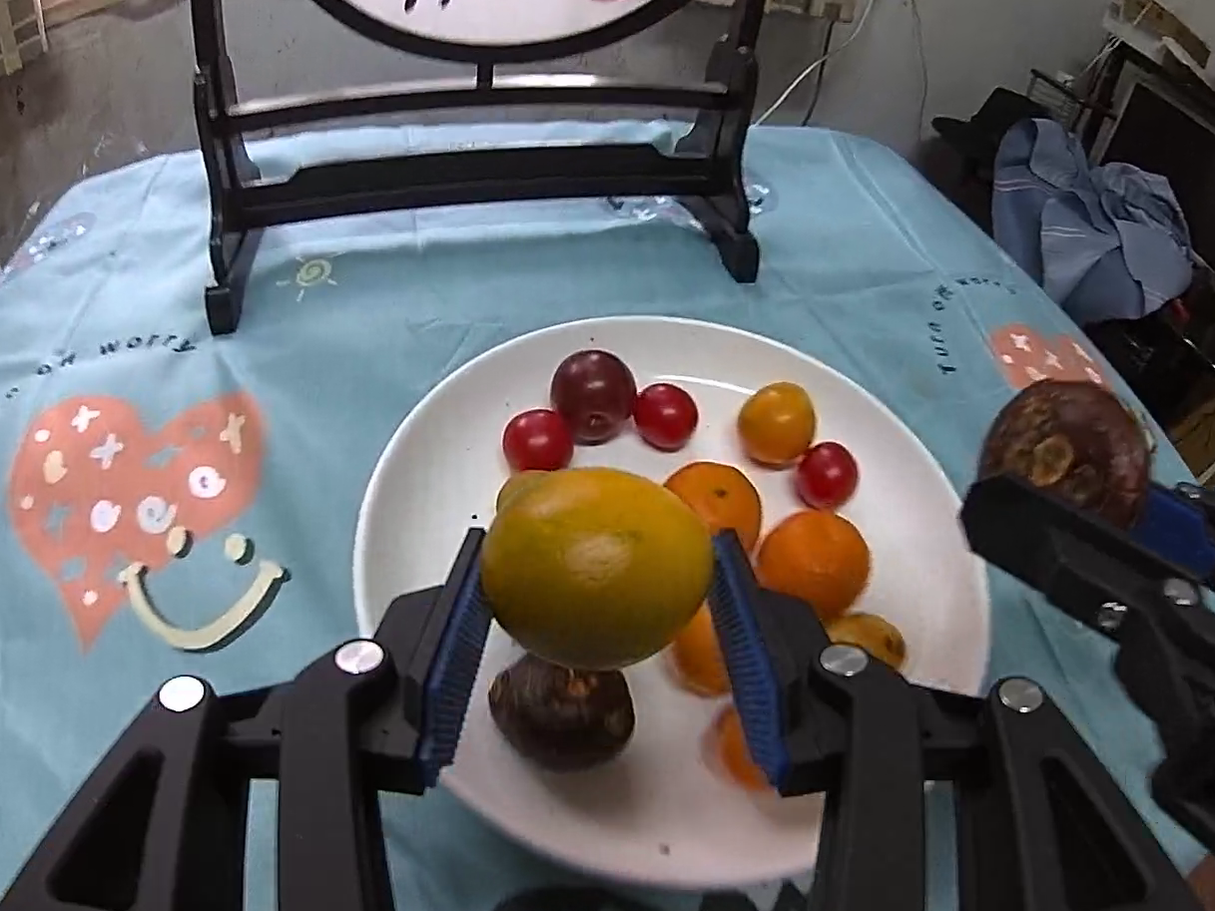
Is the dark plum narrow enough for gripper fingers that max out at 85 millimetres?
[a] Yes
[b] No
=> [a] Yes
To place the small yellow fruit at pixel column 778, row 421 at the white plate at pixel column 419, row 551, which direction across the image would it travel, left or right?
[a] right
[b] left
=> [b] left
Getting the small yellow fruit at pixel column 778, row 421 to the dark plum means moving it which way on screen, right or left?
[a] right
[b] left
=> [b] left
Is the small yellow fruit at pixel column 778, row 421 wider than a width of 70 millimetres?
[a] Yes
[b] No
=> [b] No
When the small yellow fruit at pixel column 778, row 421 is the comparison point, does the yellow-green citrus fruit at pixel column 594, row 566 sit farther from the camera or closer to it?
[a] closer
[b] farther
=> [a] closer
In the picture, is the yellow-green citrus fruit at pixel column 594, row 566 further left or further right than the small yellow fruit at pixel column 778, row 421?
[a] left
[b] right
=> [a] left
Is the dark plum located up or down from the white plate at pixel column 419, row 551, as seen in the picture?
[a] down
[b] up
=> [b] up
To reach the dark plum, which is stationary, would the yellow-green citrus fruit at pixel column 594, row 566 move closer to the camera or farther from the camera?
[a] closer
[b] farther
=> [b] farther
